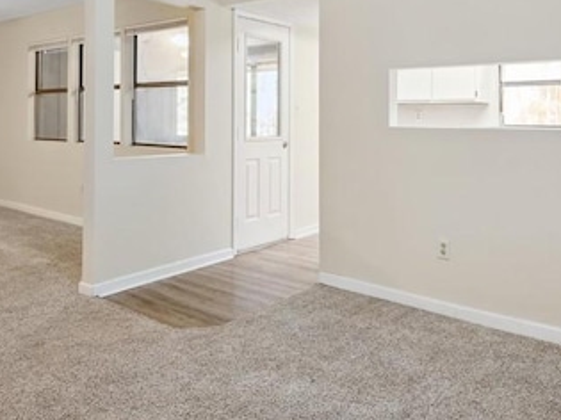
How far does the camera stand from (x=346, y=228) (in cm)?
384

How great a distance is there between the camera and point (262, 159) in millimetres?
4978

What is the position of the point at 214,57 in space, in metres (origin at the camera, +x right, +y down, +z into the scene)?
(-0.56, -1.29, 4.29)

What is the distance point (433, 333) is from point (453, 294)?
38 centimetres

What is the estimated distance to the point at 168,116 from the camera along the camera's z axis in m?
4.92

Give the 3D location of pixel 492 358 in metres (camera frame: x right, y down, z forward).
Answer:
(1.06, 0.74, 2.89)

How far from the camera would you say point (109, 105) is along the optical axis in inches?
135

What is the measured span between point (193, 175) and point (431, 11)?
84.6 inches

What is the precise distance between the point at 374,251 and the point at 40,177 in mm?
4522

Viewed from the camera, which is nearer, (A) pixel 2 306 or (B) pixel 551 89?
(A) pixel 2 306

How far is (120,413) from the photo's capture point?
2.21m

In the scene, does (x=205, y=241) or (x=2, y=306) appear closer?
(x=2, y=306)

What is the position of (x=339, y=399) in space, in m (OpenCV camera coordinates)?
(0.24, 0.81, 2.42)

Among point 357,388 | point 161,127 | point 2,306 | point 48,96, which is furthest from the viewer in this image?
point 48,96

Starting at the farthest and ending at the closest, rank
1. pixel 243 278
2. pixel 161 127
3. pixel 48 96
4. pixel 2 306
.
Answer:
pixel 48 96 → pixel 161 127 → pixel 243 278 → pixel 2 306

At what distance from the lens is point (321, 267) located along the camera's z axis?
3986 mm

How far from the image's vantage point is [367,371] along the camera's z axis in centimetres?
269

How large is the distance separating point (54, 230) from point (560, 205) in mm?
4683

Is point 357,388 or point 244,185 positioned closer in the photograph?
point 357,388

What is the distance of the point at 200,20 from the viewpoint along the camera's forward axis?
4180mm

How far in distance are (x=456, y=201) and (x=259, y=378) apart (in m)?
1.65

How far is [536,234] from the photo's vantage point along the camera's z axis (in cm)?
311

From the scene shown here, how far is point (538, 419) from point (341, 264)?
1.73m
